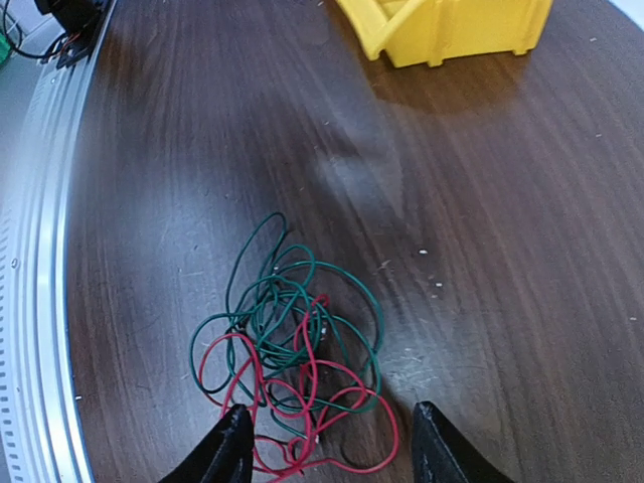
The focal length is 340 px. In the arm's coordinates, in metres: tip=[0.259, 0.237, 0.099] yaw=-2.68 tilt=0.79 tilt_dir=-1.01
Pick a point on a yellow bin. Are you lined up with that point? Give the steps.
Yellow bin: at (417, 30)
Going straight down, the gripper lands at: (350, 396)
Gap right in the picture ≈ 0.064 m
Gap up in the picture ≈ 0.235 m
Picture right, in the arm's axes = (cos(yaw), sin(yaw)) = (cos(-2.68), sin(-2.68)) = (-0.895, -0.445)
Picture up, in the arm's axes = (-sin(yaw), cos(yaw)) = (0.445, -0.895)
Move = gap right × picture right + gap up × picture up = 0.064 × (-0.895, -0.445) + 0.235 × (0.445, -0.895) = (0.047, -0.239) m
Goal = tip + move = (0.259, 0.237) + (0.047, -0.239) = (0.306, -0.002) m
Distance to move = √(0.047² + (-0.239)²) = 0.244 m
Lined up (within 0.02 m)? 0.244 ≥ 0.02, so no
